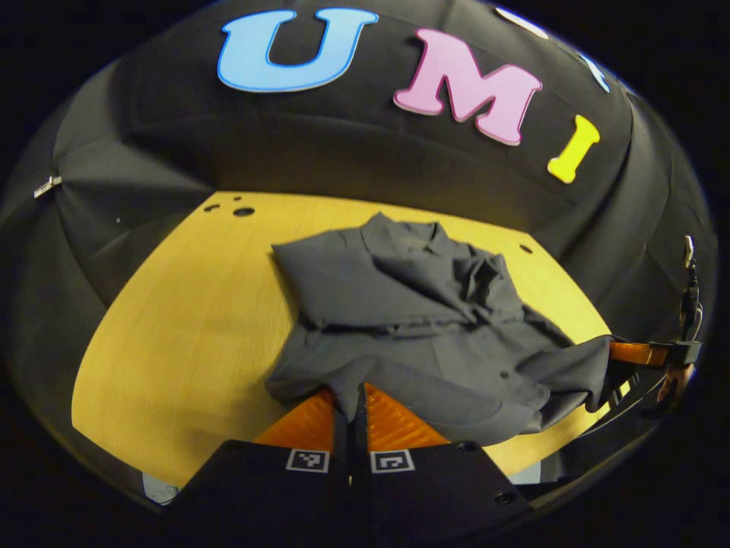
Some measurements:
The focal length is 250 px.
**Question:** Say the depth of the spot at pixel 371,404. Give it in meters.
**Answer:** 0.112 meters or so.

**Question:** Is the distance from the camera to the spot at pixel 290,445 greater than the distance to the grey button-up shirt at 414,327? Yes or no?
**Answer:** No

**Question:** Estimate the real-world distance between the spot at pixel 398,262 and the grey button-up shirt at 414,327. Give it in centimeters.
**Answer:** Estimated: 12.0 centimeters.

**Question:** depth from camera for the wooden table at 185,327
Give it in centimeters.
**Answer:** Depth: 25.5 centimeters.

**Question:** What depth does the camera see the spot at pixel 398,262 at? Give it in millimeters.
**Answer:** About 370 millimeters.

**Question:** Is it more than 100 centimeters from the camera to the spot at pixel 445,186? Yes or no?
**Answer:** No

